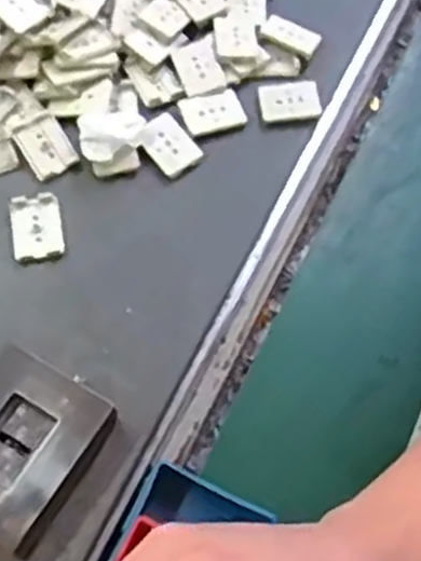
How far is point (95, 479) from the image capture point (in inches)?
17.58

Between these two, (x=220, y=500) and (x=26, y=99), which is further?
(x=26, y=99)

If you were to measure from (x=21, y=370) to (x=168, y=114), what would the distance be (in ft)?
0.584

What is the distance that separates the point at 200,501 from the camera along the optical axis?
0.453 meters

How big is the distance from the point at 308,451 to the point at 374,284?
0.113m

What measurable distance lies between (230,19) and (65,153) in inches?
5.58

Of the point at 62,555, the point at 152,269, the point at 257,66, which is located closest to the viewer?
the point at 62,555

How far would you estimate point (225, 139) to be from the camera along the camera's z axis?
1.722 ft

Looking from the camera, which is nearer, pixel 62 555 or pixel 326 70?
pixel 62 555

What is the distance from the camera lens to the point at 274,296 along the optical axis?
543mm

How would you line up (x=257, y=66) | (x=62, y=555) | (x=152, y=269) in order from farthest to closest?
(x=257, y=66)
(x=152, y=269)
(x=62, y=555)

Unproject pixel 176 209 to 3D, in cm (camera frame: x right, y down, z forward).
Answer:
(-2.0, -4.2, 50.7)

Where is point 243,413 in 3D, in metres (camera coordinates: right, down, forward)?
(0.020, 0.077, 0.511)

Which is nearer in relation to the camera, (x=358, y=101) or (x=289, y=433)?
(x=289, y=433)

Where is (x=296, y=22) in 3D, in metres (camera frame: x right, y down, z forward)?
(0.057, -0.172, 0.558)

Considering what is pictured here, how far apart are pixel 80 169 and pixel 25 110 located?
5.1cm

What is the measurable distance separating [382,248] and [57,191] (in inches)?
8.04

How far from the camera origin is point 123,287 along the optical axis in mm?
487

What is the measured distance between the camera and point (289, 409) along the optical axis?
1.682 ft

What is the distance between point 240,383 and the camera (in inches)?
20.41

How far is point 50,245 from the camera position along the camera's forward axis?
0.493 meters

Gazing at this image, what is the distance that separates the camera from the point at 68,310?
0.479 metres

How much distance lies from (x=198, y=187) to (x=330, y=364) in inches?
5.26
